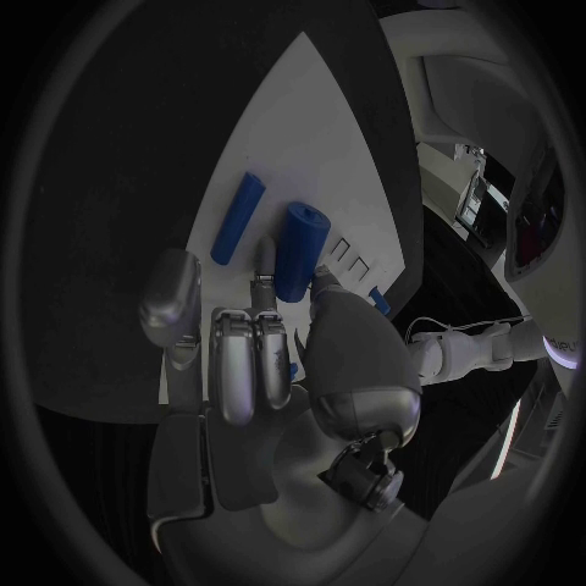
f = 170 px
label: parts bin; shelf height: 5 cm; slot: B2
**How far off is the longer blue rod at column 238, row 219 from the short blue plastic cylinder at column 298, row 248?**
Around 4.3 cm, point to point.

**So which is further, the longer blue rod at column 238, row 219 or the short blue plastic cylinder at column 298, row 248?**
The short blue plastic cylinder is farther.

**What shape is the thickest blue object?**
It is a cylinder.

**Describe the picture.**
A metallic robot hand reaches toward blue objects on a white board lying on a dark surface.

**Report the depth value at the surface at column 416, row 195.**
It's roughly 19.5 cm from the lens.

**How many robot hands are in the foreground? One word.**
One

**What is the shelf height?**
5 cm

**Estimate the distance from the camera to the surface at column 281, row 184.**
Estimated at 10.5 cm.

